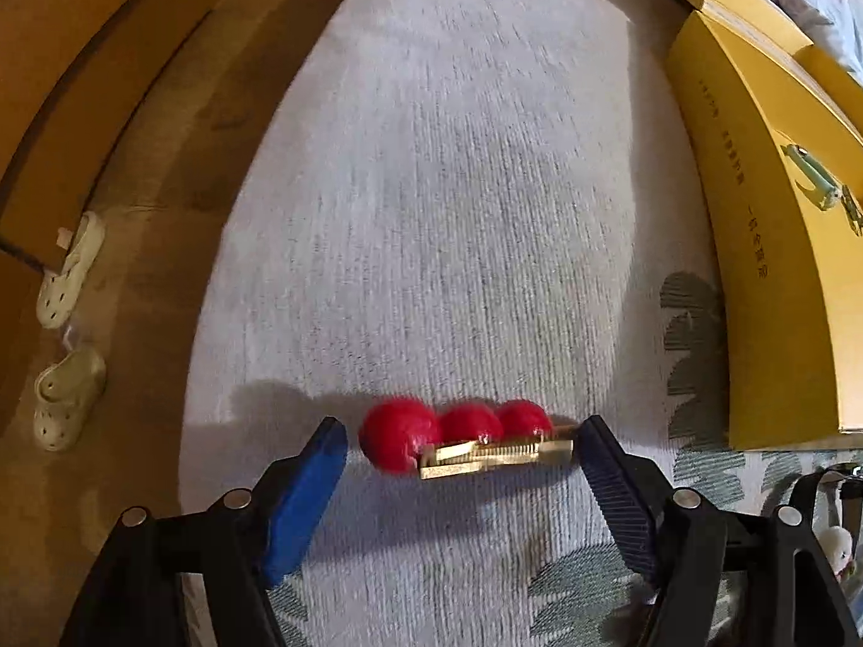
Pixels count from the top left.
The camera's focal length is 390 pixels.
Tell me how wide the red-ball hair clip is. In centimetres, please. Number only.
2.1

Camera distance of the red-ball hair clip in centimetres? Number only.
10.7

